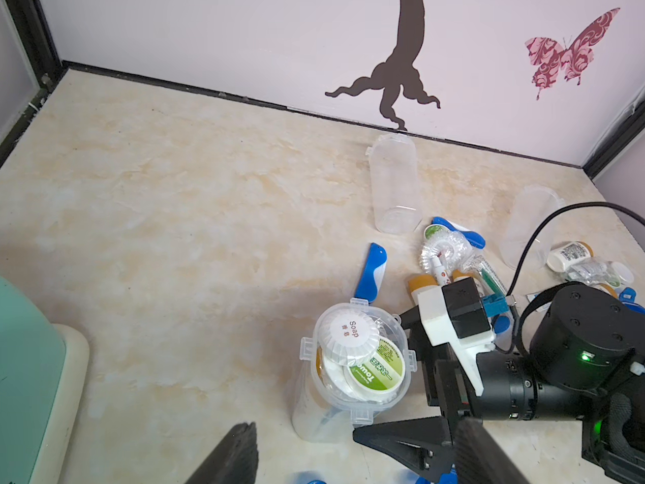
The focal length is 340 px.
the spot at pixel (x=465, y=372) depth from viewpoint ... 278 millimeters
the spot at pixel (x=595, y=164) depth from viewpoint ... 849 millimeters
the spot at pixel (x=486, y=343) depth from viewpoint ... 273 millimeters
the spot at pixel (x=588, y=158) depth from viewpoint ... 863 millimeters
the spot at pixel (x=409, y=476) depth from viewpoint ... 334 millimeters
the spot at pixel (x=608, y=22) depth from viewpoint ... 629 millimeters
